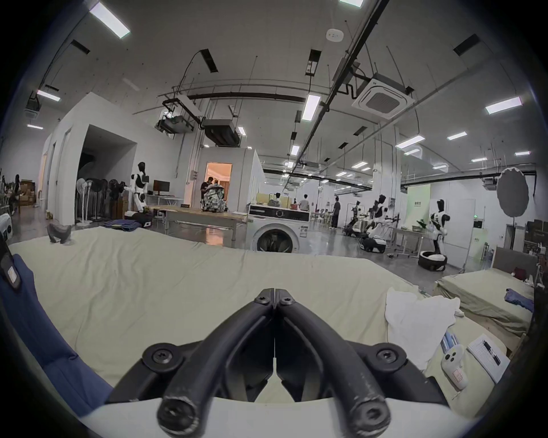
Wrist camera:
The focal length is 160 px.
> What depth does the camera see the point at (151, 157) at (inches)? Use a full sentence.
Relative to the camera, the point at (151, 157) sits at a depth of 165.9 in.
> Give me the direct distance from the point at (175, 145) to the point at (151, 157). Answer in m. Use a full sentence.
The distance separating the point at (175, 145) and the point at (151, 157) is roughly 1.488 m.
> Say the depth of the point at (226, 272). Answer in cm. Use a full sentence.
The point at (226, 272) appears at a camera distance of 62.3 cm.
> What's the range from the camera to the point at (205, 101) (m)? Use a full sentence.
The point at (205, 101) appears at a camera distance of 4.992 m.
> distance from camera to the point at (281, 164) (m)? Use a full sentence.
The depth of the point at (281, 164) is 7.966 m.
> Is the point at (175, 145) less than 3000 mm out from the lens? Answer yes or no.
no
